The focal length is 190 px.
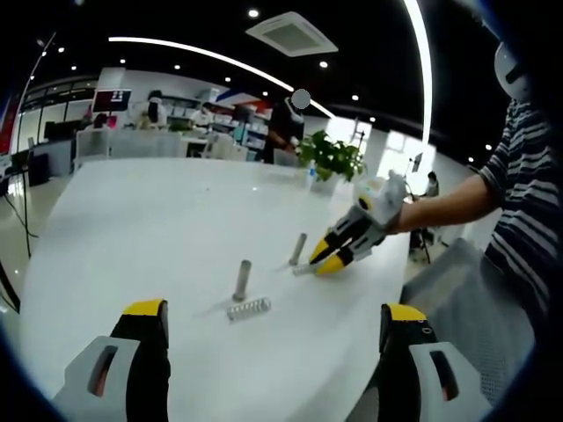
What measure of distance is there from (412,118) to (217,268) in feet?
16.48

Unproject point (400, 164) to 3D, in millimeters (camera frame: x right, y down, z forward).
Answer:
(3145, -1376, 3949)

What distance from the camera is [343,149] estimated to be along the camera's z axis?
2.910 ft

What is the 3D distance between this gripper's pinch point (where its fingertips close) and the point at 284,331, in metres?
0.10

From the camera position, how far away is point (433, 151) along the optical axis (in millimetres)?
3281

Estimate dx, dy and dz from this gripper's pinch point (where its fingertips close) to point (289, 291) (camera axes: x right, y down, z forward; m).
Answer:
(0.012, 0.047, 0.137)

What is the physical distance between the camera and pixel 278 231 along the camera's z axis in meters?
0.42

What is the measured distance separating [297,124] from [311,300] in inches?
66.22

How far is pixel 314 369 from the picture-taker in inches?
5.61

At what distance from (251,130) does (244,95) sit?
4.056ft

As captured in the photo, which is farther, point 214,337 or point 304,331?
point 304,331

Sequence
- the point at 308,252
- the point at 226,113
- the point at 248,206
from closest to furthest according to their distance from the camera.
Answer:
the point at 308,252, the point at 248,206, the point at 226,113

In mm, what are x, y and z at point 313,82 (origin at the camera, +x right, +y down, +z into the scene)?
(856, -3372, 3683)

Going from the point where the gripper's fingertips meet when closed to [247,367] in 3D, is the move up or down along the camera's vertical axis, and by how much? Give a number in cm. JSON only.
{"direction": "down", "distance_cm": 8.3}

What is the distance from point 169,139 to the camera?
2.949 ft

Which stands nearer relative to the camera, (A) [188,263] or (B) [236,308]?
(B) [236,308]

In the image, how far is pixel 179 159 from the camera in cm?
94.7

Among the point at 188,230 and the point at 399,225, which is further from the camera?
the point at 188,230

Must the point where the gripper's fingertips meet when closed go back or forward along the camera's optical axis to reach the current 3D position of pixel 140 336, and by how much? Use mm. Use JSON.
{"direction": "back", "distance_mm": 62}

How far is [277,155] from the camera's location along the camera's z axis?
1.61m

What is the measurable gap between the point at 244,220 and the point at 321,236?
0.19m

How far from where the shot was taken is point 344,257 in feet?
0.92

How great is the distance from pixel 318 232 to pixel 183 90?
5.09 meters

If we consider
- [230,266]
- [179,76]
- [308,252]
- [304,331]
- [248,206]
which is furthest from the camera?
[179,76]

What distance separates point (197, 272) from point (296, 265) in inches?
6.56

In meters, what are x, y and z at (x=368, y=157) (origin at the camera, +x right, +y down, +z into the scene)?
(2.441, -1.652, 4.521)

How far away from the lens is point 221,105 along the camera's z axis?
426.7 cm
